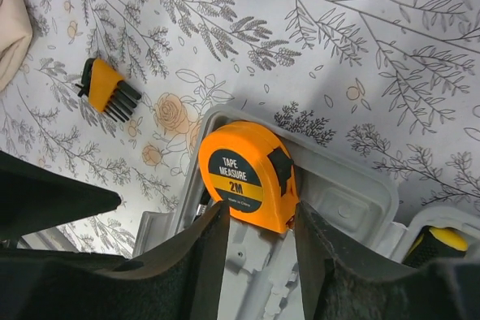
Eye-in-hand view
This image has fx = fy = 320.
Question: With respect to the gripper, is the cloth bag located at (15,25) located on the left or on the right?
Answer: Pretty sure it's left.

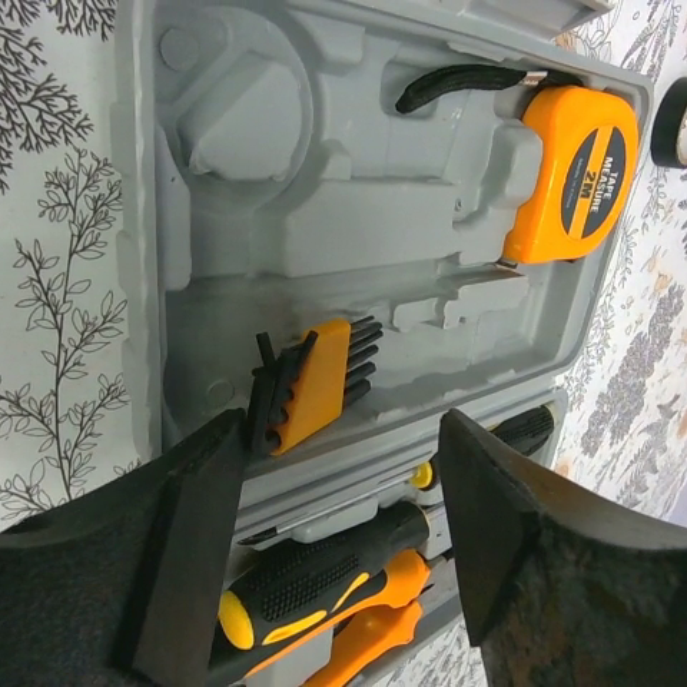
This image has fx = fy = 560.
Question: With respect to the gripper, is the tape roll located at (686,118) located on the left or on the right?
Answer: Pretty sure it's right.

